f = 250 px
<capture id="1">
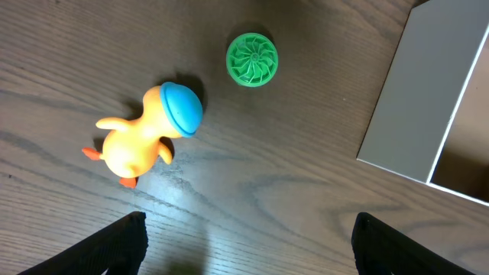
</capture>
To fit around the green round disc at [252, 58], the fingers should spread 51 millimeters.
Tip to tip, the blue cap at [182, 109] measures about 50 millimeters.
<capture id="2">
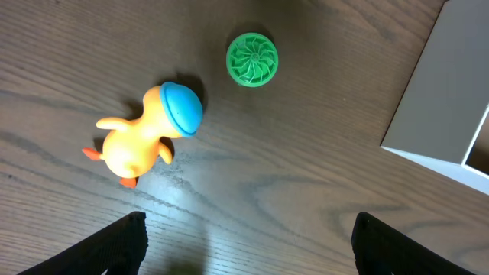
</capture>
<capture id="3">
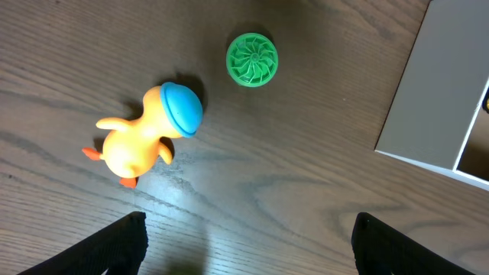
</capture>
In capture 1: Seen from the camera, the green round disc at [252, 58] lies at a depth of 238 millimeters.
